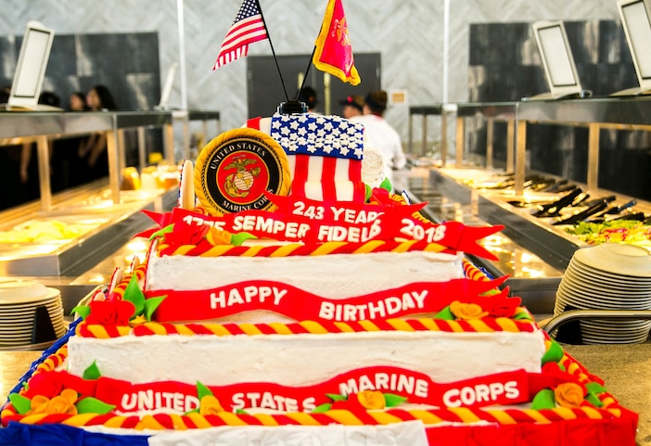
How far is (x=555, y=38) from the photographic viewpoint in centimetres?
596

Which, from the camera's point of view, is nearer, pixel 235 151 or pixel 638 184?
pixel 235 151

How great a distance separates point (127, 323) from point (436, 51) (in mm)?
11092

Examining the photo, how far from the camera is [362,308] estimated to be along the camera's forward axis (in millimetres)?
1870

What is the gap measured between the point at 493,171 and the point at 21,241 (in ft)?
13.9

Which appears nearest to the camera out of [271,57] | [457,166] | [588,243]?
[588,243]

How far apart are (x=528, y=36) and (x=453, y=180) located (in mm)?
6256

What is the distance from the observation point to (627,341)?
9.10 feet

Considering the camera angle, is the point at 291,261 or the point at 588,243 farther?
the point at 588,243

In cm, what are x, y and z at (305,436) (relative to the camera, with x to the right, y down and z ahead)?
(-4, 39, 162)

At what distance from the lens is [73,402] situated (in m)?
1.71

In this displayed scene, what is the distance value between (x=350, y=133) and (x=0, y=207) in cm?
797

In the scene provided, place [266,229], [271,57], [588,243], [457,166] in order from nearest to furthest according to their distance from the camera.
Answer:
[266,229]
[588,243]
[457,166]
[271,57]

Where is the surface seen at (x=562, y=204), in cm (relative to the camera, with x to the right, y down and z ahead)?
(126, -10, 483)

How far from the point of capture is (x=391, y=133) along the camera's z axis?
24.3 ft

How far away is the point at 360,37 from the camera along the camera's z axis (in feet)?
40.6

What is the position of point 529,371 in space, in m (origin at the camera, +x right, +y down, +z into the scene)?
(0.41, 0.30, 1.81)

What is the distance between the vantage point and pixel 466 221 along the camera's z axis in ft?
16.6

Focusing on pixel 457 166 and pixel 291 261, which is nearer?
pixel 291 261

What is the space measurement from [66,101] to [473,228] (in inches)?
453

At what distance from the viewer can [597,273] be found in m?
2.81

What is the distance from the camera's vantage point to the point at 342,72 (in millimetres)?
2894

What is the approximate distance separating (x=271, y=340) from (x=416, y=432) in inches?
13.4
